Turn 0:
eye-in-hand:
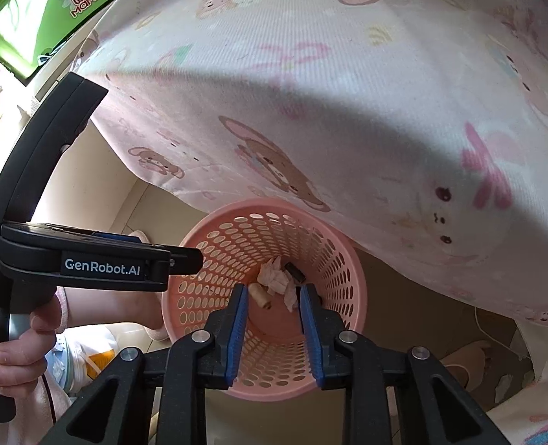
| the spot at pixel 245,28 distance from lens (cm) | 9.2 |
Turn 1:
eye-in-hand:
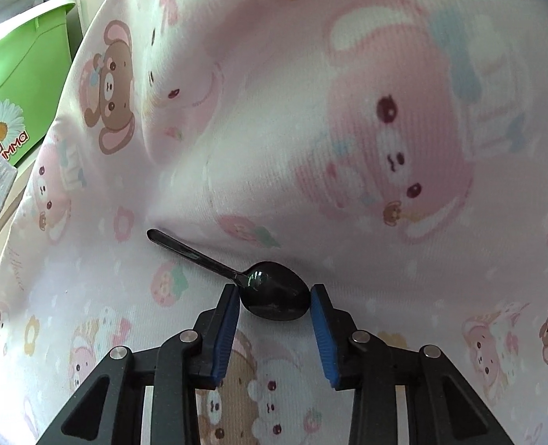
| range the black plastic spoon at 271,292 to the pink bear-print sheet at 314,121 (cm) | 8.4 |
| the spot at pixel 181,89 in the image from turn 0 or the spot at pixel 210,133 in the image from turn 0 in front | spot at pixel 181,89 in the image from turn 0 |
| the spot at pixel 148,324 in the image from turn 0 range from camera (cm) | 42.8 |
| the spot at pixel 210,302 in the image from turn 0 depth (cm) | 36.4 |
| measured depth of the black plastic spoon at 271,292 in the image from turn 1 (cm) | 11.8 |
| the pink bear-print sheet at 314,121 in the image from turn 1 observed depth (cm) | 6.5 |
